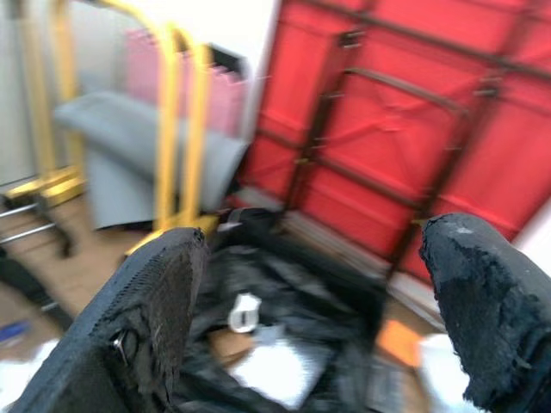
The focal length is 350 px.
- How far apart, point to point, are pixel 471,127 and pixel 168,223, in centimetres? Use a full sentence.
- Pixel 168,223 lies at a distance from pixel 471,127 of about 94.0 centimetres.
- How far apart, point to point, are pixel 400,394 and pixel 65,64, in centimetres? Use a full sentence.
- Pixel 65,64 lies at a distance from pixel 400,394 of about 139.0 centimetres.
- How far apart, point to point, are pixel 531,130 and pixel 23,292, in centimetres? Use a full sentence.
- Pixel 23,292 lies at a distance from pixel 531,130 of about 121.6 centimetres.
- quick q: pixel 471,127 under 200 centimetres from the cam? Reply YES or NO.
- YES
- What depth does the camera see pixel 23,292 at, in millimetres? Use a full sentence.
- From the lens, pixel 23,292 is about 788 millimetres away.
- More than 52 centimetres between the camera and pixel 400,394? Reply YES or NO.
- YES
